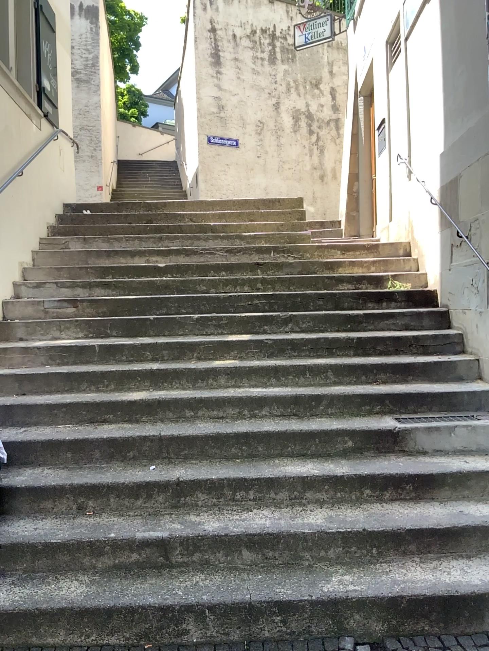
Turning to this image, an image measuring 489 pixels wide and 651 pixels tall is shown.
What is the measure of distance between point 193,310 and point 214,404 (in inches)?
47.1

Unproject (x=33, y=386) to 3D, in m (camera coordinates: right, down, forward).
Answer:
(-1.45, 0.43, 3.72)

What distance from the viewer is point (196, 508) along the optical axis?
2797 millimetres

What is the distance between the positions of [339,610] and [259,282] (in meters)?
3.09

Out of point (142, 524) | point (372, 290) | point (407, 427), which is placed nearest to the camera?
point (142, 524)

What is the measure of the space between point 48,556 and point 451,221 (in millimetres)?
3615

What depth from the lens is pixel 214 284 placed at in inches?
194

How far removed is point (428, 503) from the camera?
2785mm

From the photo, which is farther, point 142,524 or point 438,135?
point 438,135

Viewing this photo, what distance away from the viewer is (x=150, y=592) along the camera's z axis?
2.33 meters

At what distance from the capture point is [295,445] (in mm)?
3186

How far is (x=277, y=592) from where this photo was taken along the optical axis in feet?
7.59

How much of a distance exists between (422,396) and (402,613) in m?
1.55

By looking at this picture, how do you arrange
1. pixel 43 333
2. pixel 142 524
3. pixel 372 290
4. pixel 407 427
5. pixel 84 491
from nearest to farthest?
pixel 142 524, pixel 84 491, pixel 407 427, pixel 43 333, pixel 372 290

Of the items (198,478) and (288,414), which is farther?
(288,414)

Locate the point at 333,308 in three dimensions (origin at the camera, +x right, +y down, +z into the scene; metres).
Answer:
(0.73, -0.13, 4.51)

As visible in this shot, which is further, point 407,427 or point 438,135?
point 438,135

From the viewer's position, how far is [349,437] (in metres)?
3.23

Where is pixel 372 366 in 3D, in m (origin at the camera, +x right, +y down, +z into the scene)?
(0.89, 0.30, 3.84)

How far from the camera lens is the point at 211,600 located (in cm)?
230

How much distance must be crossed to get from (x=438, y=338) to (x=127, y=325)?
2.41 meters

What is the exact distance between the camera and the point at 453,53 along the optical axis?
3967 mm

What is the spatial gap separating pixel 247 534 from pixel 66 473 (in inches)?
42.7
